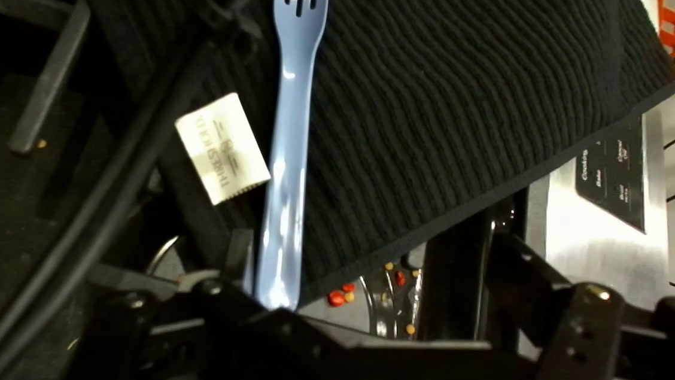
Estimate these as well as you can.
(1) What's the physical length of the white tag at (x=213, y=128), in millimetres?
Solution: Around 41 millimetres, longest side.
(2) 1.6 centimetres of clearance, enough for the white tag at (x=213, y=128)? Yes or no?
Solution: No.
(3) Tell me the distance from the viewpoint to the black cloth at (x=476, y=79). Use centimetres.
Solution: Around 22.0 centimetres.
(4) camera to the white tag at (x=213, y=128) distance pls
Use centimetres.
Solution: I'd estimate 18.7 centimetres.
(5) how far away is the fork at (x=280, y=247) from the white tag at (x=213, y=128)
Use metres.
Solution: Close to 0.058 metres.
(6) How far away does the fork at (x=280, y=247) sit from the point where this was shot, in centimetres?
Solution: It's about 17.8 centimetres away.
